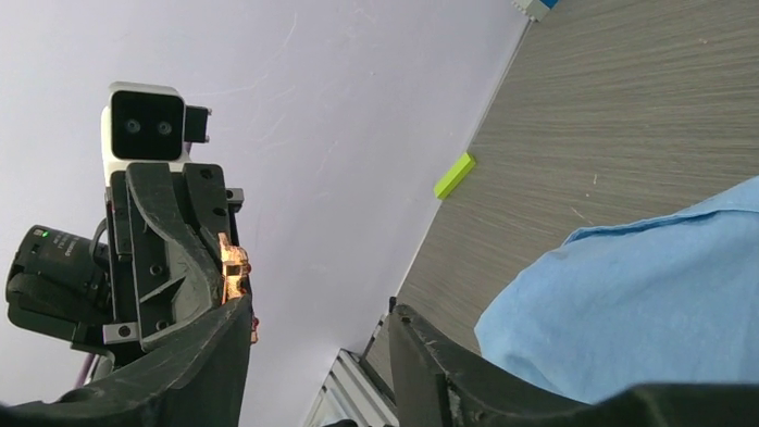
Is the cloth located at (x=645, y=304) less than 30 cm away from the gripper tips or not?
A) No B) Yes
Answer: B)
